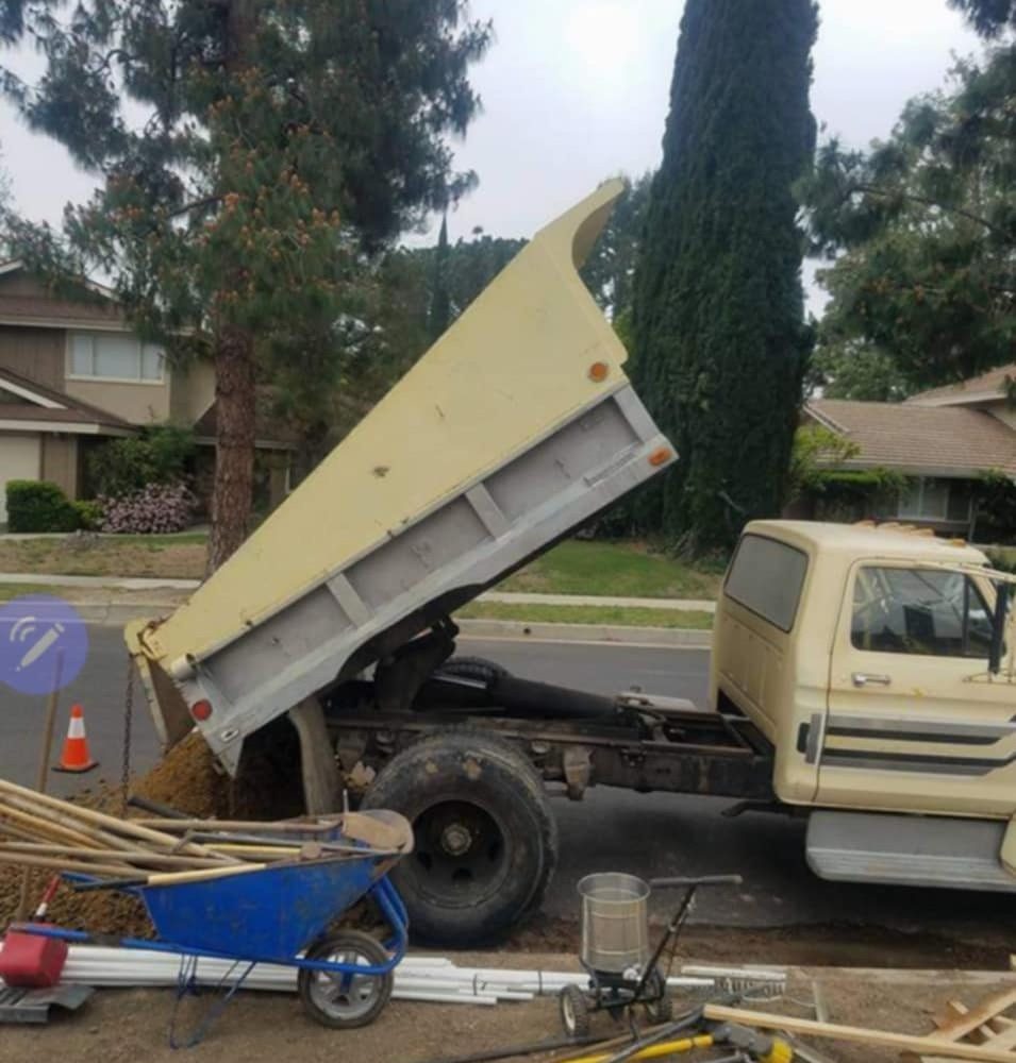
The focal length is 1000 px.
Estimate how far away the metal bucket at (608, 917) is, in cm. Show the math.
Edge pixels: (613, 872), (613, 974)
Actual span ≈ 35.7 cm
Apparent span = 974 − 872 = 102 px
Distance from the camera = focal length × actual span / apparent span = 1000 × 35.7 / 102 = 350.0 cm
